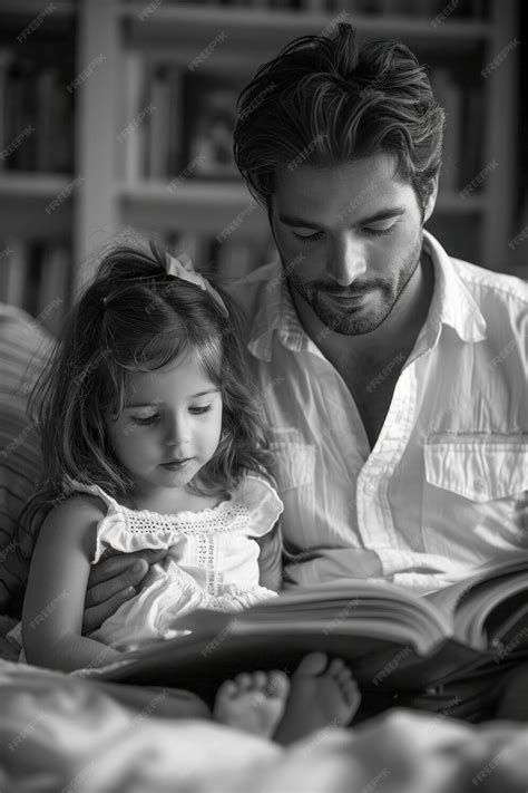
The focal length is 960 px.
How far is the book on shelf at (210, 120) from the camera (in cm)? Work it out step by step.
Opposite edges: (210, 74), (207, 179)
True size ≈ 30.2 cm
Size in the image = √((210 - 207)² + (179 - 74)²) = 105 px
Distance from the camera = focal length · true size / size in the image = 960 · 30.2 / 105 = 276.1 cm
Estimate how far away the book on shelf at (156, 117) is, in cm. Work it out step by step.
Opposite edges: (135, 51), (131, 184)
True size ≈ 37.4 cm
Size in the image = √((135 - 131)² + (184 - 51)²) = 133 px
Distance from the camera = focal length · true size / size in the image = 960 · 37.4 / 133 = 270.0 cm
